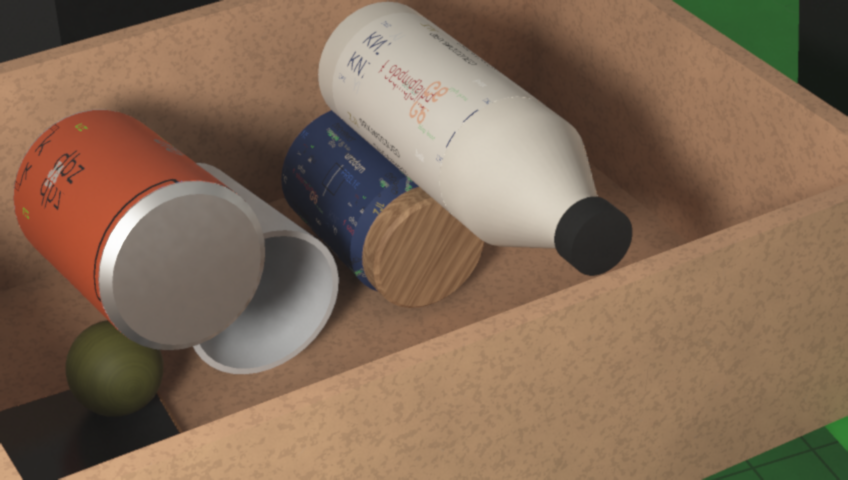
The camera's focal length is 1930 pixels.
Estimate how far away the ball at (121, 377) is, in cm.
83.3
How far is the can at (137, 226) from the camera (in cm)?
79.2
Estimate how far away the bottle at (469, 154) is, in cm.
84.1
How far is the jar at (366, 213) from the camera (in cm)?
97.4
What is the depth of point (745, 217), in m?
0.915
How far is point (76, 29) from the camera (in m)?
2.467
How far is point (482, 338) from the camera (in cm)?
71.6
